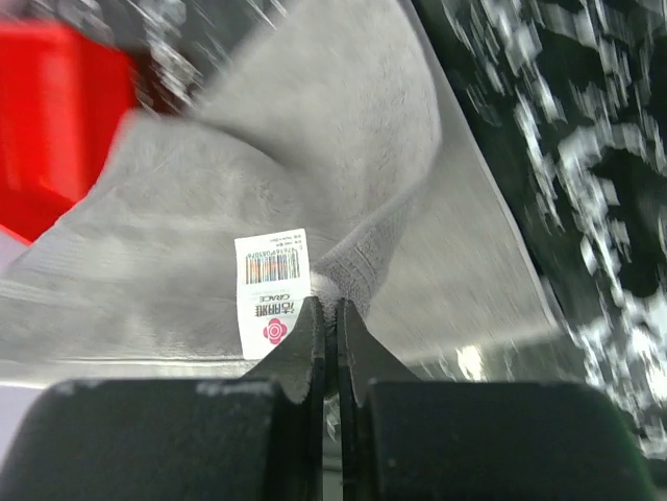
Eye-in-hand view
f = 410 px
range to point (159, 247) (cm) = 30
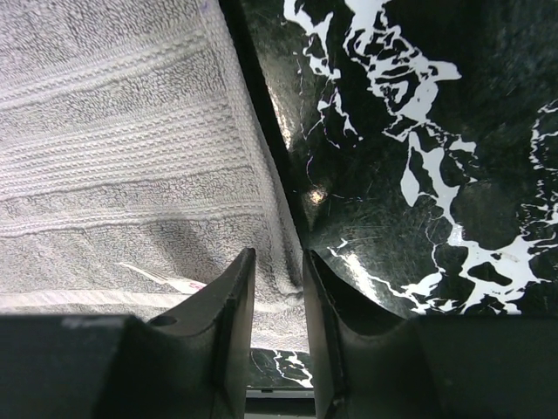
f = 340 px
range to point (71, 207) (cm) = 17
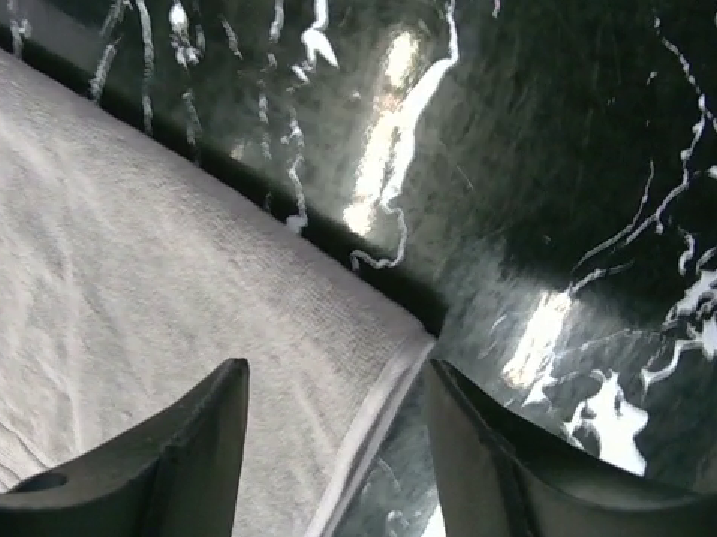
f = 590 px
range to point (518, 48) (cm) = 15
